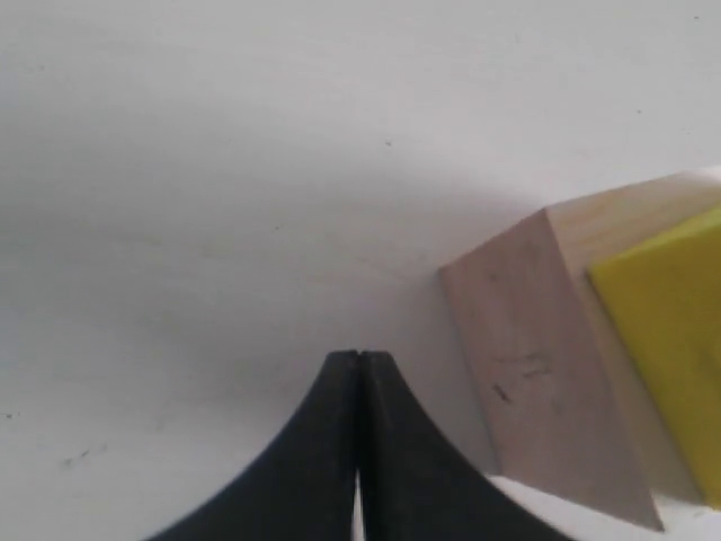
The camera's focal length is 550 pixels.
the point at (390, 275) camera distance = 209 millimetres
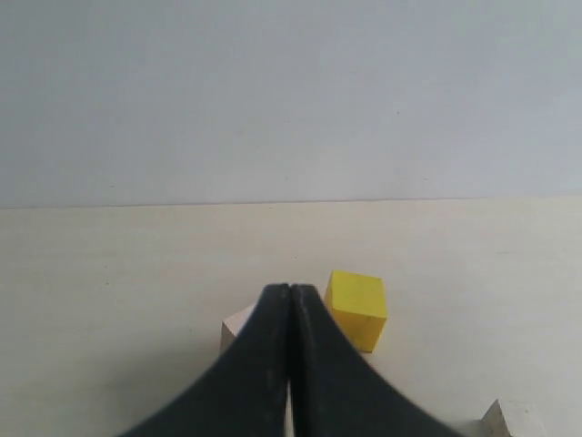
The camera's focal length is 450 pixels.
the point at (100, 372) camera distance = 445 millimetres
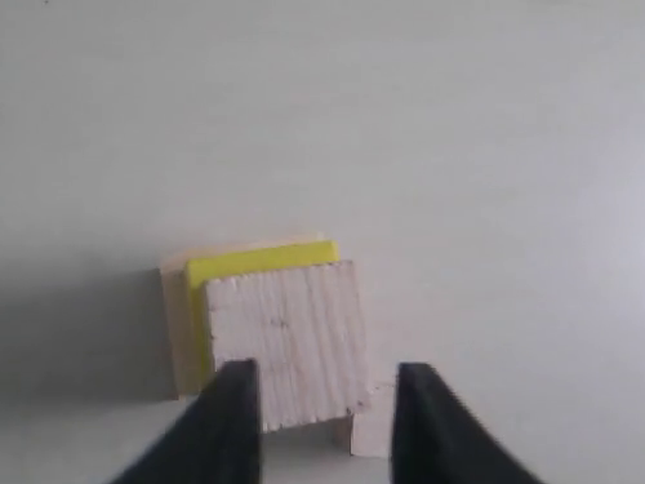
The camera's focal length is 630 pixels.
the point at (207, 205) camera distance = 382 millimetres
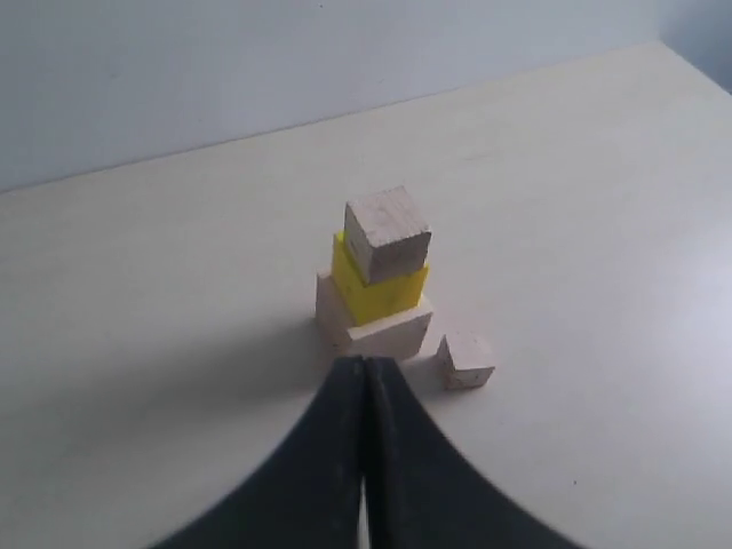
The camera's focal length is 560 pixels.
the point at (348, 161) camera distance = 725 millimetres
